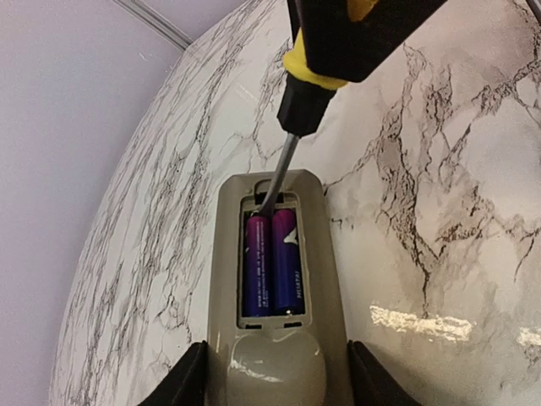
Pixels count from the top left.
Given the spot at (237, 183) and the spot at (153, 244), return the one closer to the camera.
spot at (237, 183)
Could you check if the spot at (265, 106) is closer to the camera than 30 cm?
yes
In the actual world, the spot at (237, 188) is how far from the spot at (237, 183) in cm?
0.3
Out of the spot at (237, 188) and the spot at (93, 113), which is closer in?
spot at (237, 188)
Estimate the camera's range to the spot at (407, 222). (Unit: cm)
10.6
depth of the spot at (363, 217)
(Unit: cm)
12.1
The spot at (93, 113) to the spot at (407, 222), how far in cm?
70.1
